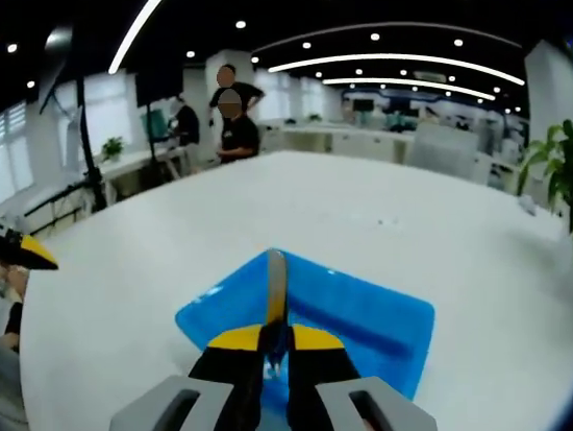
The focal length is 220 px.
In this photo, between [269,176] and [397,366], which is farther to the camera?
[269,176]

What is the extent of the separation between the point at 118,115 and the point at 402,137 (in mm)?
4414

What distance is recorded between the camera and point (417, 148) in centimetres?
109.5

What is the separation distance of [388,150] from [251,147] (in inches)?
55.06

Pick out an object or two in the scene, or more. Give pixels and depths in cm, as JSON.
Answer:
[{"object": "blue container", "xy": [376, 316], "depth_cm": 16.2}, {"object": "tweezers", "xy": [276, 285], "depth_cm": 8.1}]

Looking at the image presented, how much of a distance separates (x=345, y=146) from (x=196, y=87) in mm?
3245

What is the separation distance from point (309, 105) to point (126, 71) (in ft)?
13.864

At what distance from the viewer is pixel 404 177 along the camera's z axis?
62.8 centimetres

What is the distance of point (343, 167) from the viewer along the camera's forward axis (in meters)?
0.740

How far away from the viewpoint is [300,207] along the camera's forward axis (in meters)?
0.449

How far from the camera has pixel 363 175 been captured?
64.6 centimetres

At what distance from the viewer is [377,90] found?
14.415 ft

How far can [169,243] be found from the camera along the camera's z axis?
33.3cm

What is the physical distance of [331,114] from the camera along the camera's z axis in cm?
522.1

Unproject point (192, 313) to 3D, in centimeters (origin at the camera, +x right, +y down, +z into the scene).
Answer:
(-7.2, 7.7, 14.8)

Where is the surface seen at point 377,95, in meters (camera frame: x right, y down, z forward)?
(2.213, -2.850, 4.399)

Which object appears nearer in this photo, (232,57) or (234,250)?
(234,250)

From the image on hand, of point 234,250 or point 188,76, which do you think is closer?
point 234,250
